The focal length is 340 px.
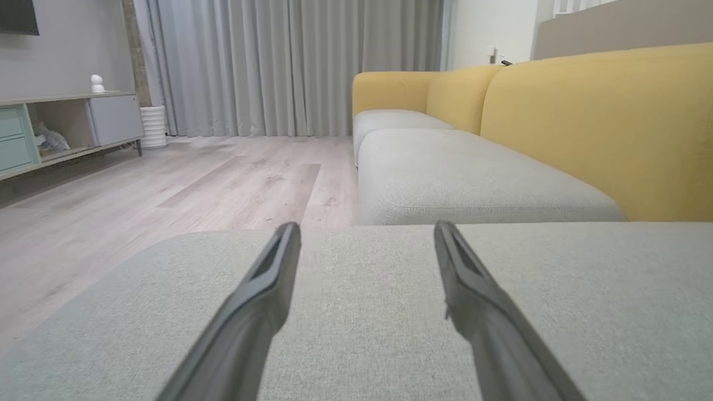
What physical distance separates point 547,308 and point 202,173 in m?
2.269

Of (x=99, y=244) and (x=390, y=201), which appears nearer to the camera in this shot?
(x=390, y=201)

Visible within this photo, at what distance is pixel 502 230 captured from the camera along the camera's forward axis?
0.461 m

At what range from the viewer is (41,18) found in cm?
211.6

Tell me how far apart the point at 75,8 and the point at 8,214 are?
1745mm

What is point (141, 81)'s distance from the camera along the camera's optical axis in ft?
9.525

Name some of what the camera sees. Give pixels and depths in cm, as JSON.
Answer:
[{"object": "low TV cabinet", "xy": [27, 128], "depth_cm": 169.4}]

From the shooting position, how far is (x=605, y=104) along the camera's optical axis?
32.56 inches

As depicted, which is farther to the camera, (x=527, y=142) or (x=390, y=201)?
(x=527, y=142)

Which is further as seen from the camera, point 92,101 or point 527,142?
point 92,101

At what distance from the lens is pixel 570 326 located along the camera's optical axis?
26.6cm

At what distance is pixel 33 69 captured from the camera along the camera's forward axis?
2.073 meters

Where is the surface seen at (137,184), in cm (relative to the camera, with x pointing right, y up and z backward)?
(-127.0, 9.3, -196.3)

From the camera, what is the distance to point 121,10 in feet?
9.465

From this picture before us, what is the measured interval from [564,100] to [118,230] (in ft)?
5.534

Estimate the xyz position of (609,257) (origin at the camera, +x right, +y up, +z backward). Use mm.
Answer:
(287, -64, -367)

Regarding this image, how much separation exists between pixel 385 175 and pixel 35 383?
28.49 inches

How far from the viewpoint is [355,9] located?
10.991 feet
